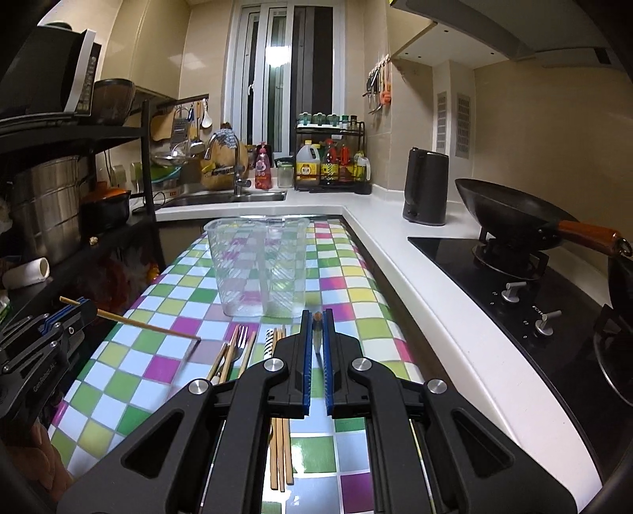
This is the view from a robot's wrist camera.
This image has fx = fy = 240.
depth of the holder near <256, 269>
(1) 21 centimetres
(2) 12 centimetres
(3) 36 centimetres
(3)

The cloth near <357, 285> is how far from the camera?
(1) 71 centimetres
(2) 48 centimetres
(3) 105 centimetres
(2)

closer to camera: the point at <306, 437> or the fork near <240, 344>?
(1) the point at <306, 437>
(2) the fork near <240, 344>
(1)

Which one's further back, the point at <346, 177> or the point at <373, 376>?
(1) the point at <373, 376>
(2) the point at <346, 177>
(2)

